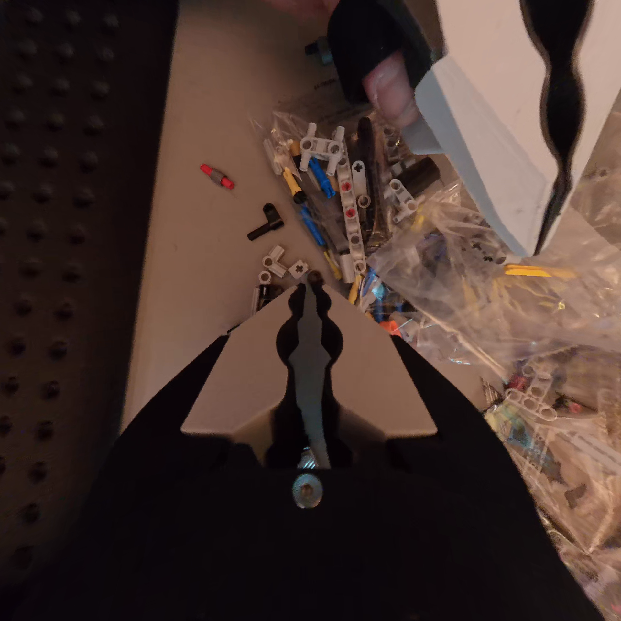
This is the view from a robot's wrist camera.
Compute the depth of pixel [102, 72] in camera coordinates. Roughly is fine. Tell me briefly. Answer: The estimated depth of pixel [102, 72] from the camera is 0.16m.
Compute the depth of the bag at [470, 268] in camera coordinates. Roughly is fine. Answer in a sentence. Answer: The z-distance from the camera to the bag at [470, 268] is 0.15m.
depth from camera for the black connector at [275, 221]
Roughly is fine. Answer in a sentence. Answer: The estimated depth of the black connector at [275, 221] from the camera is 0.16m.
Estimate depth: the dark studded mat at [67, 235]. Roughly is fine. Answer in a sentence. Answer: The distance from the camera to the dark studded mat at [67, 235] is 0.15m.
how about the red-and-grey pin at [217, 176], is it farther than 0.067m from the camera
Reply YES or NO. Answer: YES
What is the distance between the dark studded mat at [67, 235] and the black connector at [275, 221], measured point to point? Roughly is fine. Answer in a sentence. Answer: The Euclidean distance from the dark studded mat at [67, 235] to the black connector at [275, 221] measures 0.12m.
If I'm looking through this camera, how far away is pixel [169, 182]? Roughly is fine. Answer in a sentence. Answer: The distance between the camera and pixel [169, 182] comes out to 0.17m.
